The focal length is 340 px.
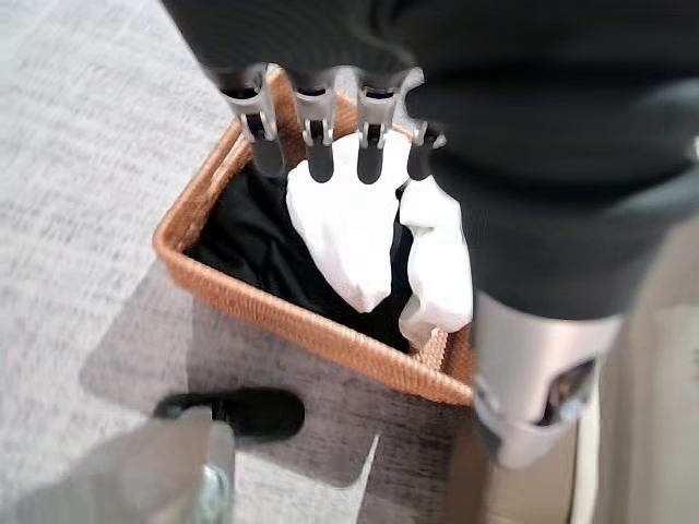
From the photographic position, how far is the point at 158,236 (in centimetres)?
40.2

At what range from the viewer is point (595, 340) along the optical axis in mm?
68

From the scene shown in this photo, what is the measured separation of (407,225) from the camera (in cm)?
44.6

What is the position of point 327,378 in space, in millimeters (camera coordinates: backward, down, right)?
(-527, 149, -46)

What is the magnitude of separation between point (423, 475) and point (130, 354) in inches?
18.63

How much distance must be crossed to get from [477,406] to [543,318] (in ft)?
0.122

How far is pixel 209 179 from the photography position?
43.5 cm

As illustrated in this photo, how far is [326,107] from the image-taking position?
152 millimetres

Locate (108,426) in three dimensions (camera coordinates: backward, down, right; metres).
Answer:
(-0.443, 0.187, -0.321)

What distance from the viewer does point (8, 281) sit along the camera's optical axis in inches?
18.32

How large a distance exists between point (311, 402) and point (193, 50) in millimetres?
506

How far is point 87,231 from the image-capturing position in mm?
500

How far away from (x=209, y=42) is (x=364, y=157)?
0.399ft

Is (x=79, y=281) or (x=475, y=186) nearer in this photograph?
(x=475, y=186)

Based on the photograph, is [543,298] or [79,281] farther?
[79,281]

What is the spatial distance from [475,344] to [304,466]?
0.512m

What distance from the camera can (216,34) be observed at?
0.230 feet

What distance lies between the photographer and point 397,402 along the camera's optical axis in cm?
54.9

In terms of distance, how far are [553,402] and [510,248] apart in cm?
3.9

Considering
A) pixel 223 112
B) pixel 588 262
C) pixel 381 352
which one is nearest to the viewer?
pixel 588 262

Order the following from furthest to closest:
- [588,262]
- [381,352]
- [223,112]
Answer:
1. [223,112]
2. [381,352]
3. [588,262]

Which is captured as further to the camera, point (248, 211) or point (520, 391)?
point (248, 211)

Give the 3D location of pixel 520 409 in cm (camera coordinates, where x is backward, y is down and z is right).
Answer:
(-8.1, 3.0, 3.9)
